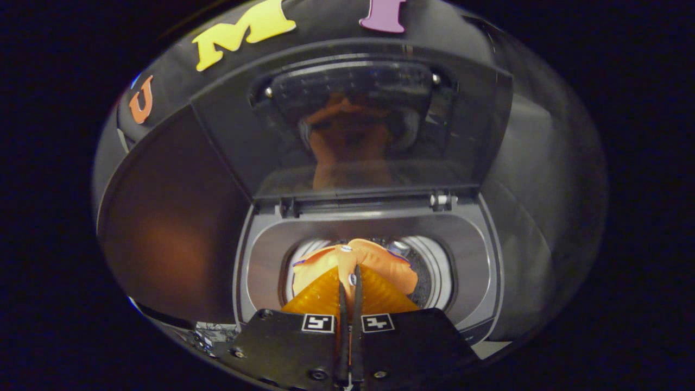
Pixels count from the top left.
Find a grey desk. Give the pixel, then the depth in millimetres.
I can't answer that: there isn't a grey desk in the photo.
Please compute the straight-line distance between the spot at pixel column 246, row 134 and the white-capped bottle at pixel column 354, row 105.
I can't spot any white-capped bottle.
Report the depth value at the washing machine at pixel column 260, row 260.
222 mm
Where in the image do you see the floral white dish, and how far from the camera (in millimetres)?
There isn't a floral white dish in this view.
